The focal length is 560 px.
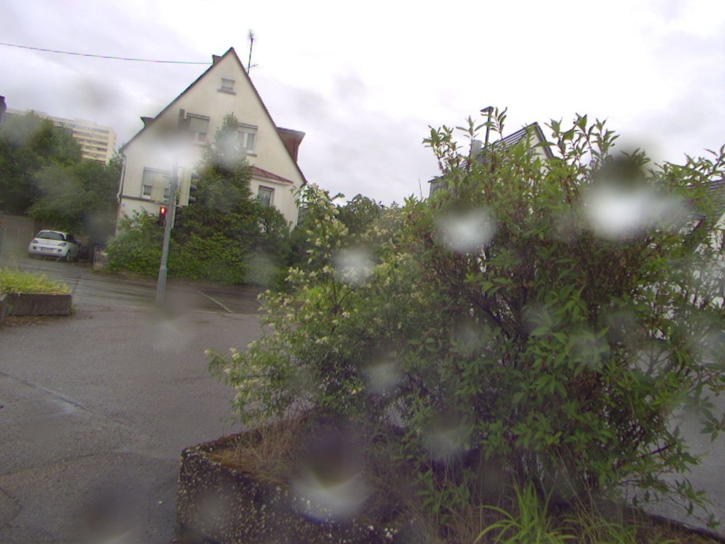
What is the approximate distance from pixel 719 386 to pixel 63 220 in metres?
34.3

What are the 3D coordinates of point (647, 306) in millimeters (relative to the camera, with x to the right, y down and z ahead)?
(984, 113, 1866)

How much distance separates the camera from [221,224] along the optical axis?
25.2 meters

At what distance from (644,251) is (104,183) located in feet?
107

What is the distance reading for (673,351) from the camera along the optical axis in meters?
2.09

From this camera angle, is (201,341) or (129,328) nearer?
(201,341)

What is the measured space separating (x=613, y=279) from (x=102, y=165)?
3429 cm

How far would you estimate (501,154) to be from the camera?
2441mm

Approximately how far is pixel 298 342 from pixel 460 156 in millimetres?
6945

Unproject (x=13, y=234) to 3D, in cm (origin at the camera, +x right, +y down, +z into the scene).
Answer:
(-2321, -241, 3938)

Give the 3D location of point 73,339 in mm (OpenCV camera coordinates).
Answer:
(-3668, 827, 7455)

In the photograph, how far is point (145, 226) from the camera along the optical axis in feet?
80.3

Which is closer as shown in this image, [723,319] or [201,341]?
[723,319]

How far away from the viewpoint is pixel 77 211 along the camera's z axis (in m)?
30.1

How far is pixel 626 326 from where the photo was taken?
6.52 feet

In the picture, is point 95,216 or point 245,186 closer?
point 245,186

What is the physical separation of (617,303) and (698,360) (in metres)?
0.47

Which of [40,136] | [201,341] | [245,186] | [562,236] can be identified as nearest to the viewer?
[562,236]

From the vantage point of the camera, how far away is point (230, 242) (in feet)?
82.1

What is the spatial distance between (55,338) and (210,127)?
21902 mm

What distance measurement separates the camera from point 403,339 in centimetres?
303

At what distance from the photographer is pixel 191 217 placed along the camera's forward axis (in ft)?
83.7

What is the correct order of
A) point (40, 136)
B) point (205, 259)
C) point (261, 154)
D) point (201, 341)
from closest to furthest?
1. point (201, 341)
2. point (205, 259)
3. point (261, 154)
4. point (40, 136)
